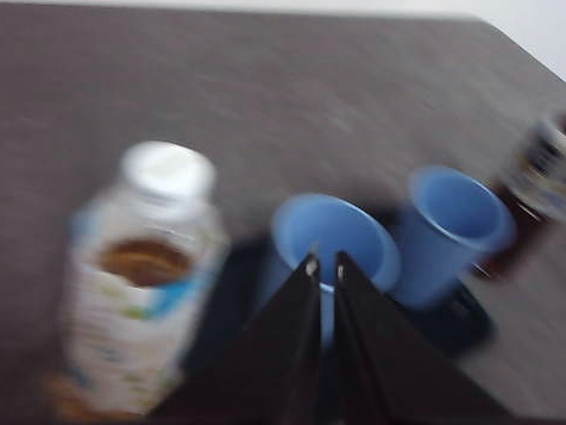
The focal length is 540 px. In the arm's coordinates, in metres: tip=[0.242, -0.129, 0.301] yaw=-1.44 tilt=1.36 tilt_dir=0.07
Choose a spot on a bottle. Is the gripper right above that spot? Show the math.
Bottle: at (563, 157)
Where the gripper would land: below the image
Offset right in the image ≈ 0.231 m
Offset up in the image ≈ 0.279 m
Image right, in the arm's axes = (cos(yaw), sin(yaw)) = (cos(-1.44), sin(-1.44)) = (0.130, -0.991)
Image up, in the arm's axes = (-sin(yaw), cos(yaw)) = (0.991, 0.130)
Move = offset right · image right + offset up · image up = 0.231 · (0.130, -0.991) + 0.279 · (0.991, 0.130) = (0.307, -0.193) m
Goal = tip + move = (0.242, -0.129) + (0.307, -0.193) = (0.549, -0.322) m
Distance to move = √(0.307² + (-0.193)²) = 0.363 m
Lined up (within 0.02 m)? 0.363 ≥ 0.02, so no
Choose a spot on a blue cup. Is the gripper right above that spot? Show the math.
Blue cup: at (431, 227)
Where the gripper would land: below the image
Offset right in the image ≈ 0.128 m
Offset up in the image ≈ 0.224 m
Image right, in the arm's axes = (cos(yaw), sin(yaw)) = (cos(-1.44), sin(-1.44)) = (0.130, -0.991)
Image up, in the arm's axes = (-sin(yaw), cos(yaw)) = (0.991, 0.130)
Move = offset right · image right + offset up · image up = 0.128 · (0.130, -0.991) + 0.224 · (0.991, 0.130) = (0.239, -0.098) m
Goal = tip + move = (0.242, -0.129) + (0.239, -0.098) = (0.481, -0.227) m
Distance to move = √(0.239² + (-0.098)²) = 0.258 m
Lined up (within 0.02 m)? 0.258 ≥ 0.02, so no
